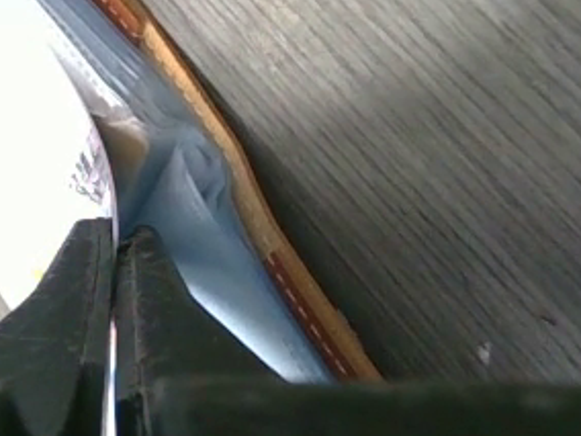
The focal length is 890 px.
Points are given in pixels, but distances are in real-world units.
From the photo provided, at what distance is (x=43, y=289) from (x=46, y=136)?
0.056 metres

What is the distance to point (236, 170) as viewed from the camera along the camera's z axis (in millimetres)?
138

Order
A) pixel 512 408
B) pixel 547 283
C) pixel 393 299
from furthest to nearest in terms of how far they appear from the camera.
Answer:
1. pixel 393 299
2. pixel 547 283
3. pixel 512 408

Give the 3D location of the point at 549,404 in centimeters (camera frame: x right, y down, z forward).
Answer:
(1.0, 0.7, 3.7)

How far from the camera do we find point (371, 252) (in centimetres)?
13.2

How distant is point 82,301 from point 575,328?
0.192 feet

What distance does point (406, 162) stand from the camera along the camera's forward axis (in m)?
0.120

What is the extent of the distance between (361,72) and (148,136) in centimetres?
3.6

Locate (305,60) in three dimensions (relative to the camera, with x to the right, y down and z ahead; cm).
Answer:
(0.2, -2.2, 12.3)

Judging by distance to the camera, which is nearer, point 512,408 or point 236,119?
point 512,408

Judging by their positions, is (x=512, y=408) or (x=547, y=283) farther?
(x=547, y=283)

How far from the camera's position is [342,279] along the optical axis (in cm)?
14.0

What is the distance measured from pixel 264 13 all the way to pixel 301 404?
0.316 feet

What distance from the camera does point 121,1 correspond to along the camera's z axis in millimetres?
141

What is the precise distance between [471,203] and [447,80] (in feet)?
0.054

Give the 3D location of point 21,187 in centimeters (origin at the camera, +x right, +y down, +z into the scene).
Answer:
(-5.3, -0.6, 17.1)

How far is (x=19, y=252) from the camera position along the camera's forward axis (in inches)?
7.30

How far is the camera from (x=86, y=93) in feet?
0.468

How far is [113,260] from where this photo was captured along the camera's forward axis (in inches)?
4.80

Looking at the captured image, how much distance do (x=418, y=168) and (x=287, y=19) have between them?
0.088ft

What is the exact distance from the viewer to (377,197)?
5.00 inches

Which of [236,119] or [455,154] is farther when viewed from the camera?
[236,119]

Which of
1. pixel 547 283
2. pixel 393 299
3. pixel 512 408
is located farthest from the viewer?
pixel 393 299
